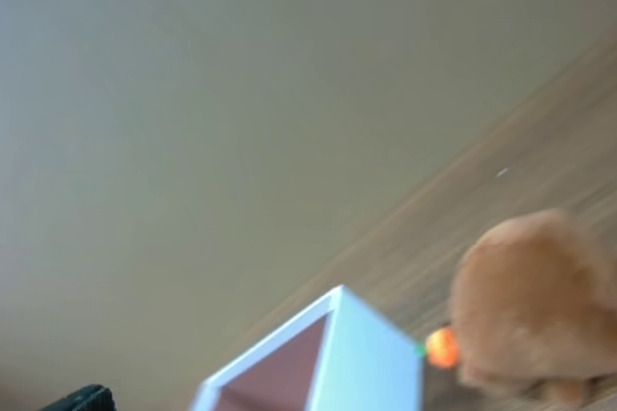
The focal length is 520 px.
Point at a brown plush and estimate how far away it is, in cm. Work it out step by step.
Pixel: (550, 330)
Edge pixels: (480, 239), (588, 395)
Size in pixels = √((588 - 480)² + (395 - 239)²) = 190 px
Actual size ≈ 10.1 cm
Depth = focal length · actual size / size in pixels = 520 · 10.1 / 190 = 27.6 cm
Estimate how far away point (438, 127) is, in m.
0.61
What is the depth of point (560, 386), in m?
0.28
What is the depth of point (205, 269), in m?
0.75
